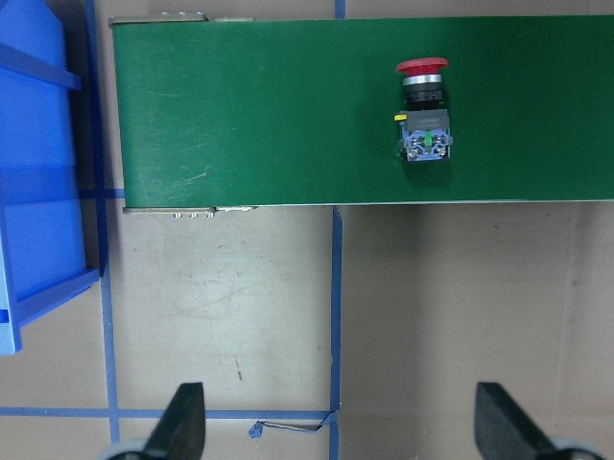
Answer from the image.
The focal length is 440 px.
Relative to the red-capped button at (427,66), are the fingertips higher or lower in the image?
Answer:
Lower
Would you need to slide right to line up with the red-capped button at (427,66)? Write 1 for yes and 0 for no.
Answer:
1
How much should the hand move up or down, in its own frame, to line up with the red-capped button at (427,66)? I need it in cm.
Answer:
Up by 16.5 cm
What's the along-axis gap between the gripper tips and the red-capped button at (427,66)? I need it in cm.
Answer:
Approximately 21.1 cm
